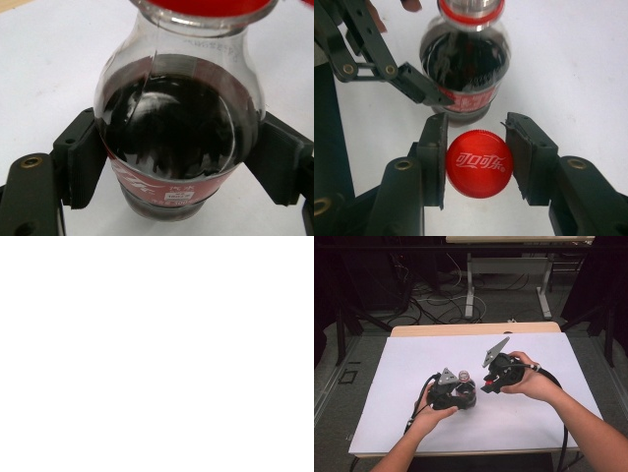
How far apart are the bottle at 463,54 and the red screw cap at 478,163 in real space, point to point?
0.065 meters
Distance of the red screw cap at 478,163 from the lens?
0.080 meters
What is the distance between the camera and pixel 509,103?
0.276 meters
